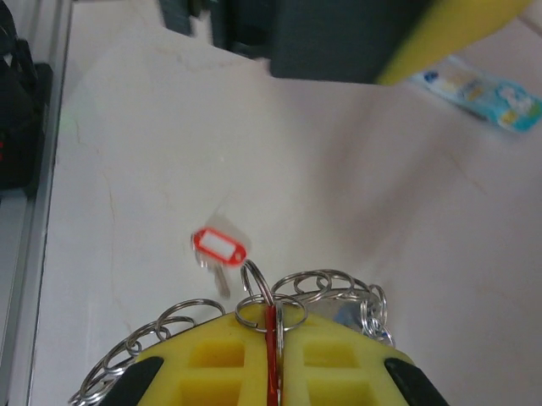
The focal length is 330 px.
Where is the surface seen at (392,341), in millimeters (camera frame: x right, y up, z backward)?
(91, -102, -244)

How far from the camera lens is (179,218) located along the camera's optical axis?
0.996ft

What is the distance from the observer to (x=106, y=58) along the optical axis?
43.2 cm

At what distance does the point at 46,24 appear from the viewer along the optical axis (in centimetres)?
46.9

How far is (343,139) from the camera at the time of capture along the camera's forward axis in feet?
1.22

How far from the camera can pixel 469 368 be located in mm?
245

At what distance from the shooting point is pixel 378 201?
1.069ft

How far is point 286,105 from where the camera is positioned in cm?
39.8

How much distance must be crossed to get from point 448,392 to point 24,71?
18.62 inches

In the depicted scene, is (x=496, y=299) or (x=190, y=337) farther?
(x=496, y=299)

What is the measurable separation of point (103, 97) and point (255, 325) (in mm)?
397

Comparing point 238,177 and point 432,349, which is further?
point 238,177

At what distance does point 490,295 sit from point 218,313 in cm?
22.7

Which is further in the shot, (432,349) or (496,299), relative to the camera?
(496,299)

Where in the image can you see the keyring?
(326, 282)

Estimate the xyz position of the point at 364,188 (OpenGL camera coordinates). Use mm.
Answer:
(96, 15, -334)

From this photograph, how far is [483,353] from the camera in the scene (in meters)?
0.25

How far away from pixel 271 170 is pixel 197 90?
15.1cm
